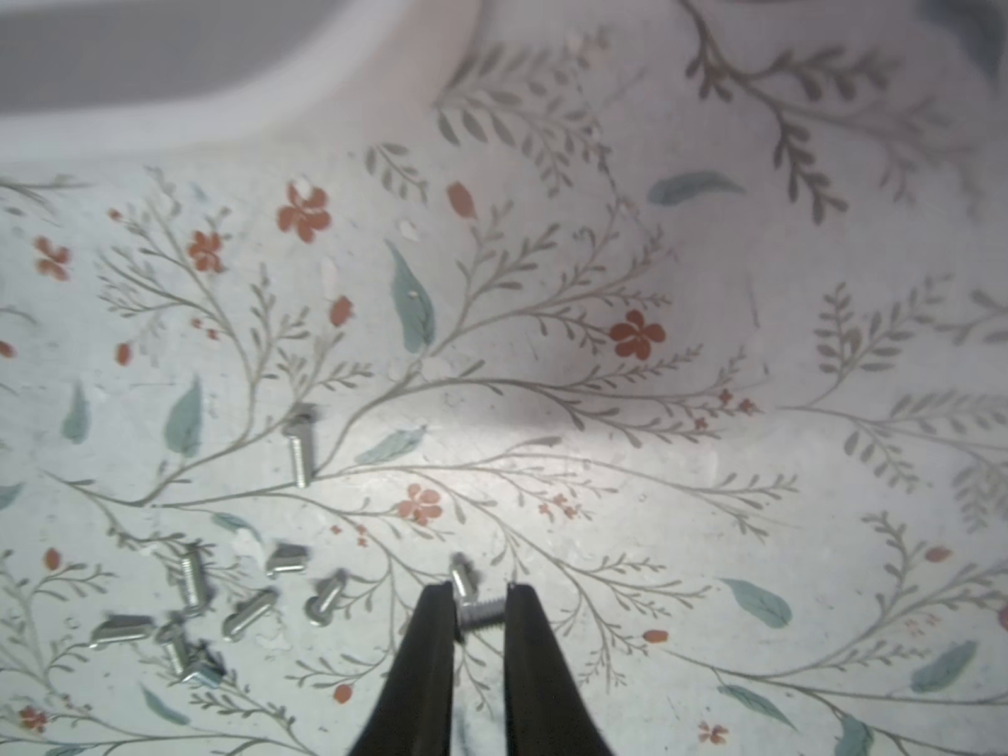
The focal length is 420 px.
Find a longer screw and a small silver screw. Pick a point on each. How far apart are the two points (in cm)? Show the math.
Longer screw: pixel (194, 591), depth ≈ 16.5 cm
Small silver screw: pixel (320, 605), depth ≈ 15.6 cm
Difference in the image plane ≈ 5.2 cm
Depth difference = 16.5 - 15.6 = 0.9 cm
Total distance = sqrt(difference in the image plane^2 + depth difference^2) = sqrt(5.2^2 + 0.9^2) = 5.3 cm
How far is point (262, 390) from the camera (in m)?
0.145
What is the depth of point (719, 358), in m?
0.123
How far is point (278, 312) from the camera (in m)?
0.137
